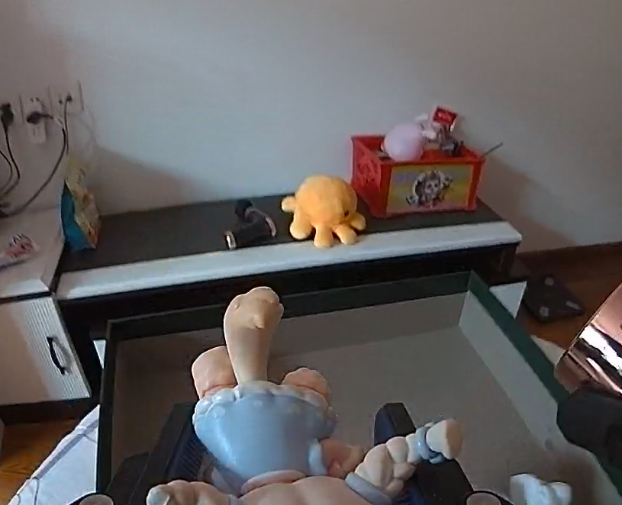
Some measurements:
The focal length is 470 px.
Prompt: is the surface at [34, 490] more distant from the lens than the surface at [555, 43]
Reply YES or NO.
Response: NO

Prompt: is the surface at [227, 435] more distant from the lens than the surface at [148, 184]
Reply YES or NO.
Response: NO

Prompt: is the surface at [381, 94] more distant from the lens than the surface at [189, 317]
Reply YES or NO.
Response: YES

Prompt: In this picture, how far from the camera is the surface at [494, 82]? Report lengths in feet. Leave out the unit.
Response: 4.5

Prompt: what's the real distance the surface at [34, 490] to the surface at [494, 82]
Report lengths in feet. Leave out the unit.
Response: 5.0

